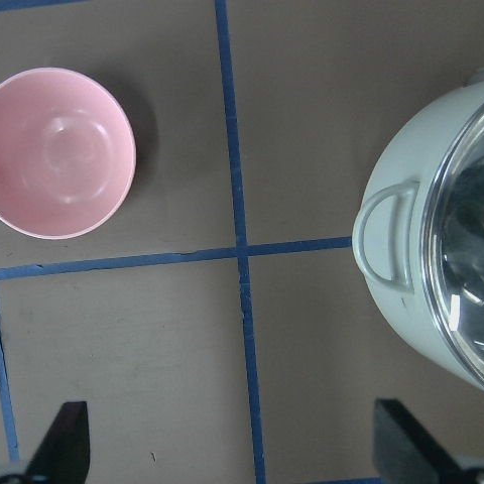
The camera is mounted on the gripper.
Aiming the tool tip at the pot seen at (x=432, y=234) without moving forward requires 5.4 in to the right and 1.9 in up.
Measured along the approach axis, the fingertips are short of the pot by 5.2 in.
